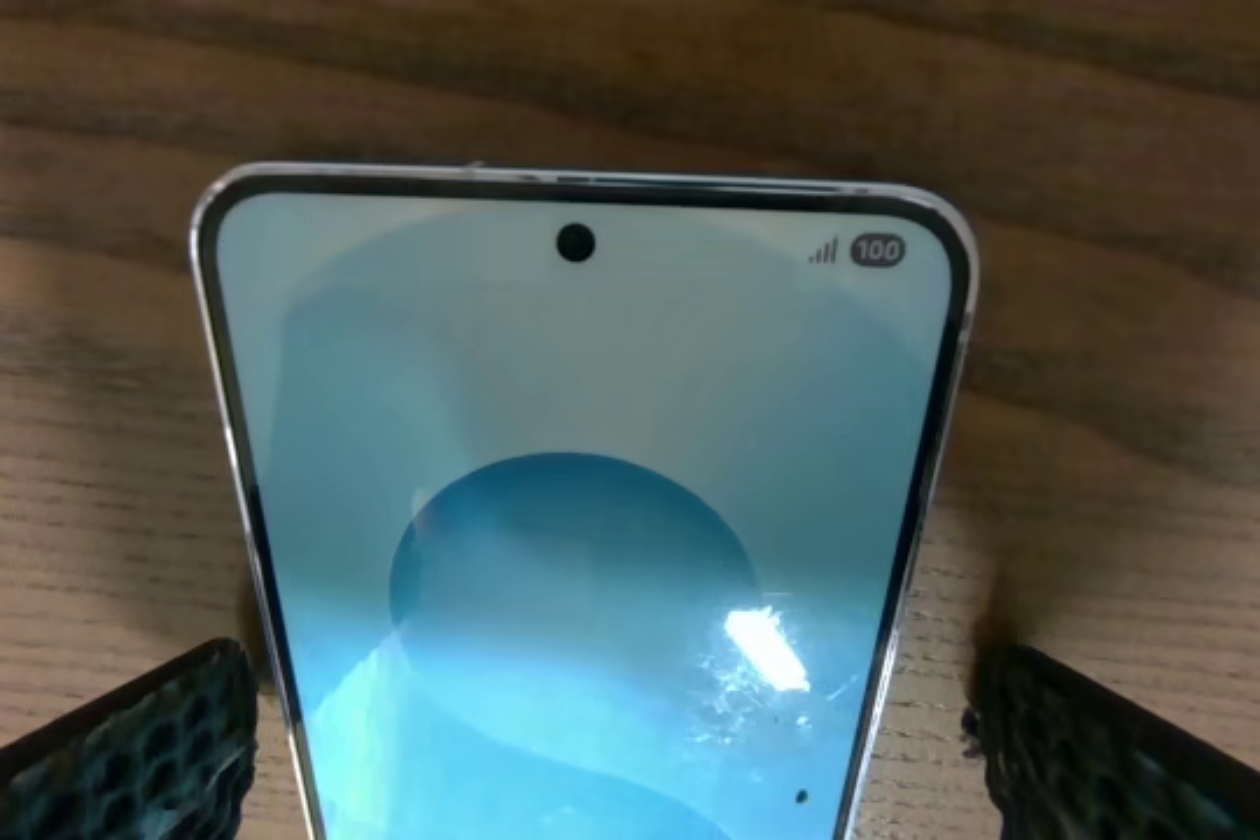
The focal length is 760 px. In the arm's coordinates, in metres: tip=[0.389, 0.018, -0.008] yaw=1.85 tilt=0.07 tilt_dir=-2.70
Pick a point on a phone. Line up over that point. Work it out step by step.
Phone: at (589, 381)
Where the gripper would land: (605, 689)
Gap right in the picture: about -0.001 m
Gap up in the picture: about 0.043 m
Picture right, in the arm's axes = (cos(yaw), sin(yaw)) = (cos(1.85), sin(1.85)) = (-0.276, 0.961)
Picture up, in the arm's axes = (-sin(yaw), cos(yaw)) = (-0.961, -0.276)
Move = gap right * picture right + gap up * picture up = -0.001 * (-0.276, 0.961) + 0.043 * (-0.961, -0.276) = (-0.041, -0.013) m
Target = tip + move = (0.389, 0.018) + (-0.041, -0.013) = (0.348, 0.005) m
Length of the move = sqrt((-0.041)^2 + (-0.013)^2) = 0.043 m
Lined up before the move (within 0.02 m)? 0.043 >= 0.02, so no
